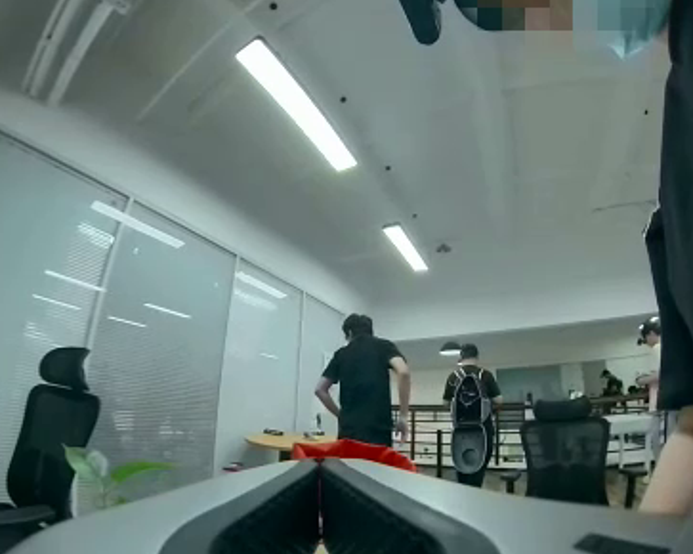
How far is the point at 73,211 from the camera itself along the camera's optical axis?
4.591 feet

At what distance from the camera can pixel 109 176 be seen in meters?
1.667

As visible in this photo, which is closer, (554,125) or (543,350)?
(554,125)

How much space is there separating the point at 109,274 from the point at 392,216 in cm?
349.8

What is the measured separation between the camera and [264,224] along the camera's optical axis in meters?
3.149

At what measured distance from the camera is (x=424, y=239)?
188.51 inches

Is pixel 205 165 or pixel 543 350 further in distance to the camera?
pixel 543 350

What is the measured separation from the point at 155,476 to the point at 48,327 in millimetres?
1248

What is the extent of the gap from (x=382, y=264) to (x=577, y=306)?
349.6 centimetres

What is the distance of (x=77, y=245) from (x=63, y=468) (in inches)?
55.10

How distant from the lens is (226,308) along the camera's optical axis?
239.9 centimetres

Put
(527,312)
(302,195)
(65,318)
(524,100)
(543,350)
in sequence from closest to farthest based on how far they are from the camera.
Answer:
(65,318), (524,100), (302,195), (527,312), (543,350)

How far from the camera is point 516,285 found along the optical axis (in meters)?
4.872

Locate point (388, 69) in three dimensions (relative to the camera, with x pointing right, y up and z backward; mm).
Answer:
(410, 1875, -2382)

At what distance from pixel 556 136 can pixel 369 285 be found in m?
3.718

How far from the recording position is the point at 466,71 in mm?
2349

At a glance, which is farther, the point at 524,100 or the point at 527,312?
the point at 527,312

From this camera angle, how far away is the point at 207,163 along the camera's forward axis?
2.556m

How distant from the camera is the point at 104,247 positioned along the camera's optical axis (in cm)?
155.9

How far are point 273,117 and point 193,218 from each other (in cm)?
127.7

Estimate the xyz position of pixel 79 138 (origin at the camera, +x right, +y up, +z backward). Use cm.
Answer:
(-182.5, 105.9, -146.8)

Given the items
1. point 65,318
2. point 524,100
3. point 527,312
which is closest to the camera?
point 65,318

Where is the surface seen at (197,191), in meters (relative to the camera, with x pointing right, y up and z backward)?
(-1.328, 0.806, -2.397)
